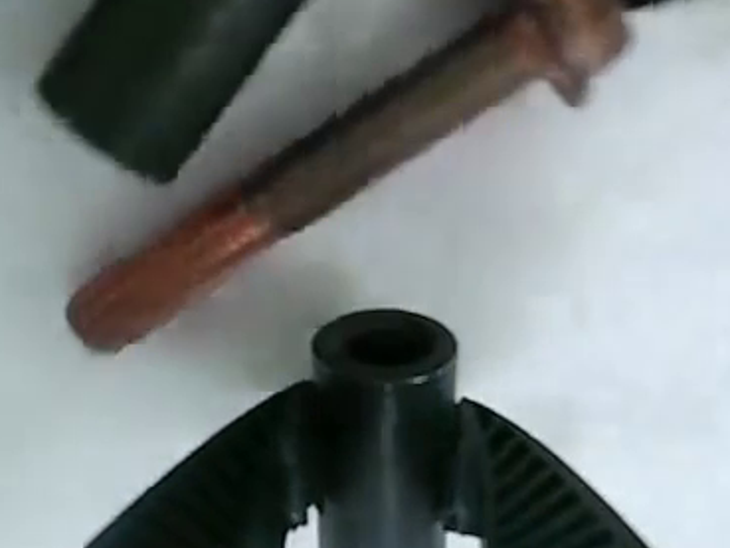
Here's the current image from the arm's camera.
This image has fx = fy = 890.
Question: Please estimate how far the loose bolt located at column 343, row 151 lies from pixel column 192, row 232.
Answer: 0.022 meters.

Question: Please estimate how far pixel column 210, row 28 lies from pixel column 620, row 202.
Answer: 0.061 meters.

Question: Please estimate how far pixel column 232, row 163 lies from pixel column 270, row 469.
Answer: 0.040 meters.

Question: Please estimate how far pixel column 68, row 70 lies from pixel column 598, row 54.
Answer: 0.063 meters.

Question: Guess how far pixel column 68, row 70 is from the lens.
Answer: 0.106 meters.

